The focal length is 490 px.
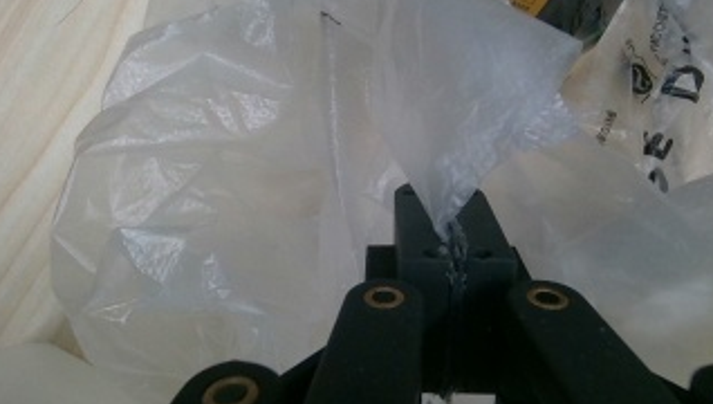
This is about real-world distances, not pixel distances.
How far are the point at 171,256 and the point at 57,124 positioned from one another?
69 millimetres

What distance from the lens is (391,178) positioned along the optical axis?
6.38 inches

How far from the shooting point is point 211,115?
180mm

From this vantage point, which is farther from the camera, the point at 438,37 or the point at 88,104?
the point at 88,104

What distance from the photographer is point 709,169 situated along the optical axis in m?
0.15

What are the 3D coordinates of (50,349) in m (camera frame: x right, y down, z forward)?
(-0.102, 0.049, 0.170)

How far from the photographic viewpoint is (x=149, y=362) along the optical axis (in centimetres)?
17.3

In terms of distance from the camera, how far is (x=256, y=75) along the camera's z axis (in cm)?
18.0

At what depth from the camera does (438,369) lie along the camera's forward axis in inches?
3.27

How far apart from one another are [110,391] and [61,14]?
14.0 cm

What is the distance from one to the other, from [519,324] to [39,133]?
18.9 centimetres

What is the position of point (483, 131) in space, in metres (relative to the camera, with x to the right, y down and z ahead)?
(0.026, -0.015, 0.098)

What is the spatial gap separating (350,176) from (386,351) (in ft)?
0.35

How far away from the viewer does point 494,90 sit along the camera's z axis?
9.5cm

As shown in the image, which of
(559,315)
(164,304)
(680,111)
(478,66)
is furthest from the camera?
(164,304)

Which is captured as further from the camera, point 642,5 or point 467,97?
point 642,5

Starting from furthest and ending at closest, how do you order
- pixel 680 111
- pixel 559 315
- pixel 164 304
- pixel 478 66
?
1. pixel 164 304
2. pixel 680 111
3. pixel 478 66
4. pixel 559 315

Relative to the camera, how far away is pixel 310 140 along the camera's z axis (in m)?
0.18

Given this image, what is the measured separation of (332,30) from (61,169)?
112 mm

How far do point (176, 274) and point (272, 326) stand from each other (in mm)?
38

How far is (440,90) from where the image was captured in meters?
0.10

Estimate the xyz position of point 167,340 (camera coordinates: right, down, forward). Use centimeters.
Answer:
(-6.5, 4.8, 17.4)

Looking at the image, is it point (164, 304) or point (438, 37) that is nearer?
point (438, 37)
